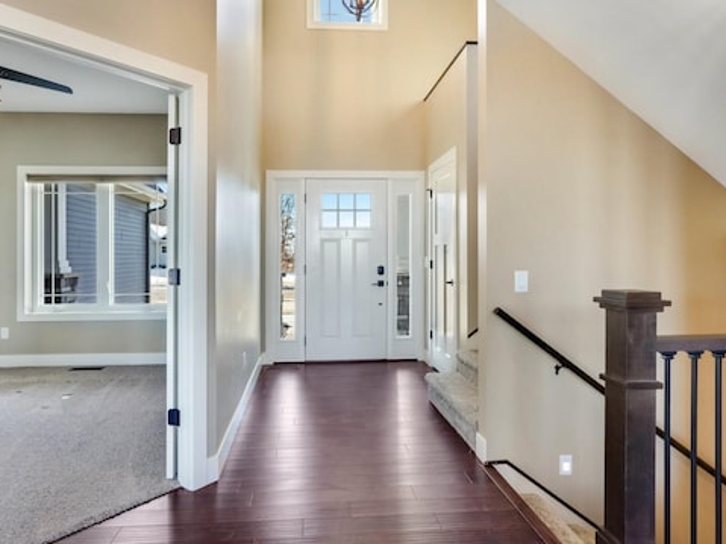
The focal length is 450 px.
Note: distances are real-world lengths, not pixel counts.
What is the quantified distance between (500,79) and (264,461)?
2.67 meters

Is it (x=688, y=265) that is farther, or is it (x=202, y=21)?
(x=688, y=265)

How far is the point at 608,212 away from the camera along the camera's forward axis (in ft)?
9.34

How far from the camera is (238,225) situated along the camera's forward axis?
133 inches

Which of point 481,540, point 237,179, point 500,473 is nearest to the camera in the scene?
point 481,540

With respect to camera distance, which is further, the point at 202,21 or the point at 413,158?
the point at 413,158

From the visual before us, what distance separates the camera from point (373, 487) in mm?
2402

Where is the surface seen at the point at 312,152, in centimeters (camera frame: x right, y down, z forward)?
(-59, -138, 516)

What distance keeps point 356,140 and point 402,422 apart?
10.7ft

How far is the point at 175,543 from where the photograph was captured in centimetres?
186

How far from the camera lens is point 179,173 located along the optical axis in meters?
2.31

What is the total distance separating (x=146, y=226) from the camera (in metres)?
5.15

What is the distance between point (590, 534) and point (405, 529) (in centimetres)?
130

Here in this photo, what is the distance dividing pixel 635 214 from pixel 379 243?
2.86 meters

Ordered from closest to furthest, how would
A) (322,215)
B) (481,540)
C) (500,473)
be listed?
(481,540) < (500,473) < (322,215)

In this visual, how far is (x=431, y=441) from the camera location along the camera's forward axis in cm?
303

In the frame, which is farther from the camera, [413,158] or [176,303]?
[413,158]

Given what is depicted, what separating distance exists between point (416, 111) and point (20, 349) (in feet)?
17.1

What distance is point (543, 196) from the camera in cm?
278

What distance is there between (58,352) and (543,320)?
4921 millimetres

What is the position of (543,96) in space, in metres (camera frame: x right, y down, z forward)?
(1.07, -1.05, 2.78)

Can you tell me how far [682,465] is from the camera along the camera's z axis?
118 inches

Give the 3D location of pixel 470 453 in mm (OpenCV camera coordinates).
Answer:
(657, 1129, 2849)
